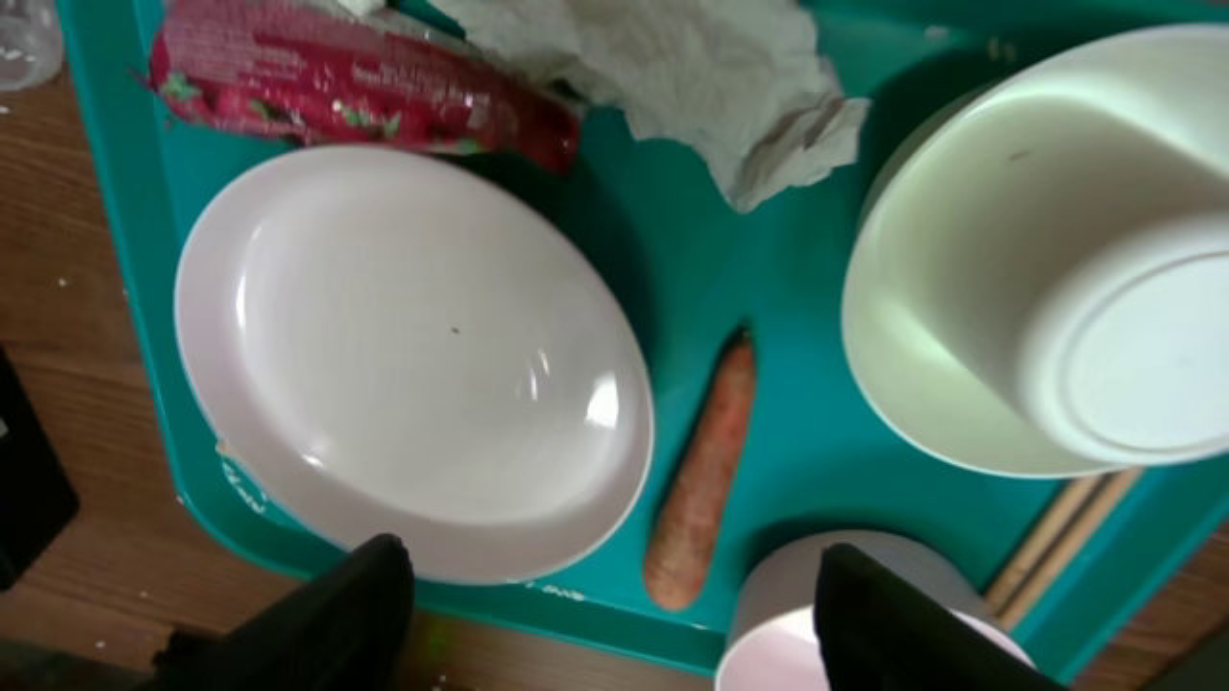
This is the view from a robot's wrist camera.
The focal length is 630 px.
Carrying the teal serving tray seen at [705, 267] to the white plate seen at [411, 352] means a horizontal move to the left in the frame.
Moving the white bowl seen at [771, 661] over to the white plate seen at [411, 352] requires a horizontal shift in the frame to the left.
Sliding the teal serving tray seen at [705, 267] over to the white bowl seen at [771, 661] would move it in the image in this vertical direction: down.
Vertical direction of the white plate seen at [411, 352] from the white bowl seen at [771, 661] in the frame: up
